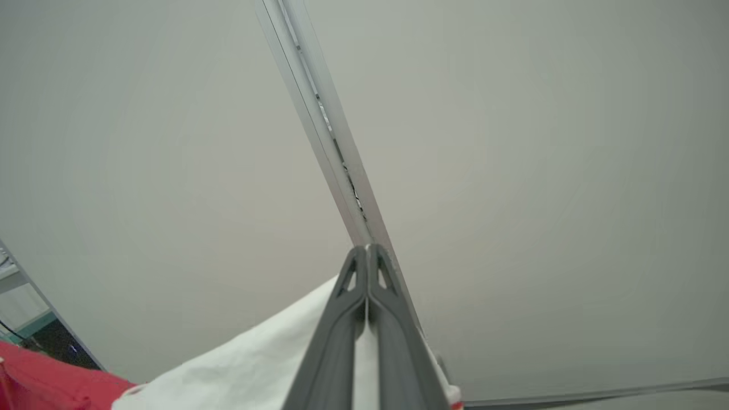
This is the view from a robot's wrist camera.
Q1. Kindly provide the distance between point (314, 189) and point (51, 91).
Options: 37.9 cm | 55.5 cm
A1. 55.5 cm

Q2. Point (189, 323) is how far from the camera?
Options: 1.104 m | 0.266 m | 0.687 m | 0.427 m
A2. 0.687 m

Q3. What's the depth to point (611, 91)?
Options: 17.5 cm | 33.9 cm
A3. 33.9 cm

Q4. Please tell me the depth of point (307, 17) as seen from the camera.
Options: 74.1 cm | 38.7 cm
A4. 38.7 cm

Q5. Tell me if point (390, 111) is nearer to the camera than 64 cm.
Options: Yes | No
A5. Yes

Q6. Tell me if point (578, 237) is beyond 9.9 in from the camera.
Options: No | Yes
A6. Yes

